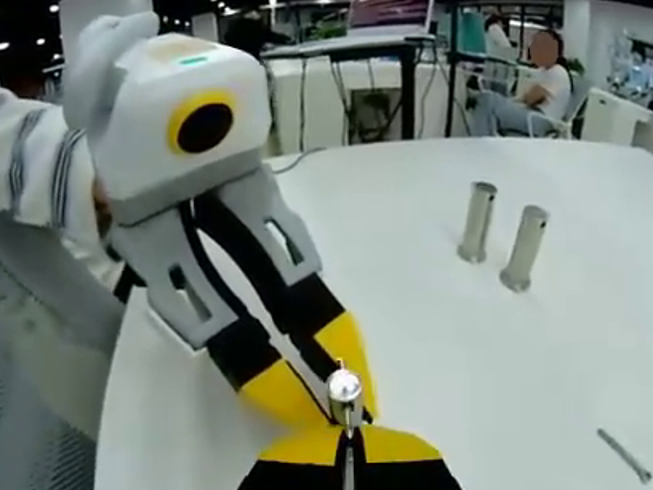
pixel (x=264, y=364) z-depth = 12.0 centimeters
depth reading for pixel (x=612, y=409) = 13.5 centimeters
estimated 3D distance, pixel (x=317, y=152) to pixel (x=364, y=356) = 41.4 centimeters
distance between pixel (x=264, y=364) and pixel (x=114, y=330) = 19.4 centimeters
